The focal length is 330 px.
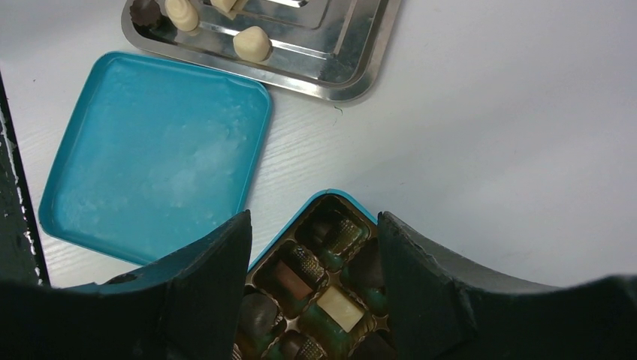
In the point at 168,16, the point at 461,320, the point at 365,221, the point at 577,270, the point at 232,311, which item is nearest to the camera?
the point at 461,320

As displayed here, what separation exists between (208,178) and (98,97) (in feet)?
0.471

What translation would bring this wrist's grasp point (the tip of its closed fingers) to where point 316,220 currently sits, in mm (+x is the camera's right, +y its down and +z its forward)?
(1, 13, 94)

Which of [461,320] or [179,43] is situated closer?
[461,320]

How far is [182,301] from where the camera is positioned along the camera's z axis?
2.89 inches

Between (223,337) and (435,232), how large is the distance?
0.207m

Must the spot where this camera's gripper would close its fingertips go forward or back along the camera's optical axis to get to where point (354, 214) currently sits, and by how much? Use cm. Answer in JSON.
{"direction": "forward", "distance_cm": 7.6}

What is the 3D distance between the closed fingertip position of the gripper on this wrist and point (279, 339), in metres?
0.127

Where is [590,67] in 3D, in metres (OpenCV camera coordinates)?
(0.232, -0.096, 0.273)

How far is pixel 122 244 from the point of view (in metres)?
0.293

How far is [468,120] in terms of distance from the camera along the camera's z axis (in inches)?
10.95

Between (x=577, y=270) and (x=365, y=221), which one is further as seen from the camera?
(x=577, y=270)

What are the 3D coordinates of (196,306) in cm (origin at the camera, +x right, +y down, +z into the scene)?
(-3.0, 3.2, 8.1)

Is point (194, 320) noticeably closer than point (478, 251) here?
Yes

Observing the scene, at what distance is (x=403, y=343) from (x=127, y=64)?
348 mm

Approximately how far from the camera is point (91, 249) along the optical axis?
11.58 inches

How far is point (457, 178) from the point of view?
272 millimetres

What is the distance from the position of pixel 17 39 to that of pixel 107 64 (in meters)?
0.112

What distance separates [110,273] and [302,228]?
0.628 ft

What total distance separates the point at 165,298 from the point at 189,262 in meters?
0.023

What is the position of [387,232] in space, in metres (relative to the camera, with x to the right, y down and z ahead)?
(0.028, 0.020, 0.127)

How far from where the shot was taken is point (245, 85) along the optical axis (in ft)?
0.993

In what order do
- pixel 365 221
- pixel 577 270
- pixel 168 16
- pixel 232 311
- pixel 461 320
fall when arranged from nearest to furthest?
pixel 461 320 → pixel 232 311 → pixel 365 221 → pixel 577 270 → pixel 168 16

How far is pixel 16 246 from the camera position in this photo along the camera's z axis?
305 millimetres

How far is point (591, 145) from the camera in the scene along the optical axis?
0.867 feet

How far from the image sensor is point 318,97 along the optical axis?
291 mm

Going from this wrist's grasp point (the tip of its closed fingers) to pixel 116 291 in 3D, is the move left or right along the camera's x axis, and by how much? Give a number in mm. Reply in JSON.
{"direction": "left", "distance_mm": 35}
